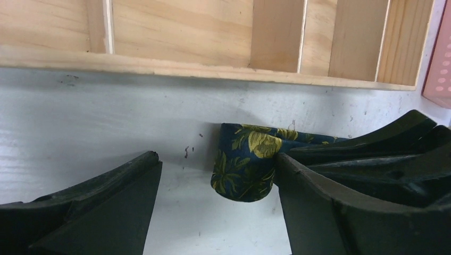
Find: distance between gripper tips and the wooden tray at pixel 176,66. (in centimetres) A rough figure will do.
Answer: 7
